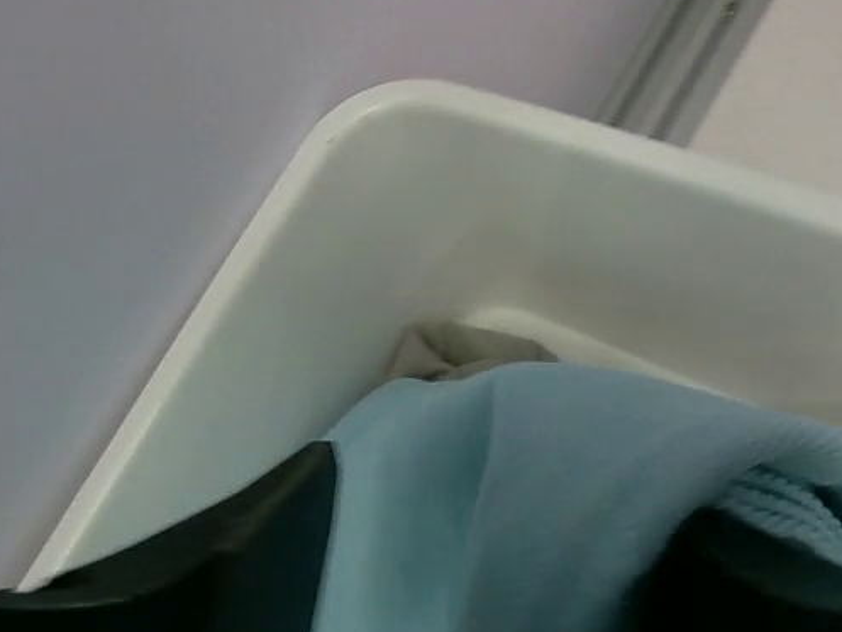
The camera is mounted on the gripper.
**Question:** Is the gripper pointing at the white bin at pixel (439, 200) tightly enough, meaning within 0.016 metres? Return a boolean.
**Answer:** false

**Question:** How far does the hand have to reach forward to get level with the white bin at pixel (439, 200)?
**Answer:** approx. 5.9 inches

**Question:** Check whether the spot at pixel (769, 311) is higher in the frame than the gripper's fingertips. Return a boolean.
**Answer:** true

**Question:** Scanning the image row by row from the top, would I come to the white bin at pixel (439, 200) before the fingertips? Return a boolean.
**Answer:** true

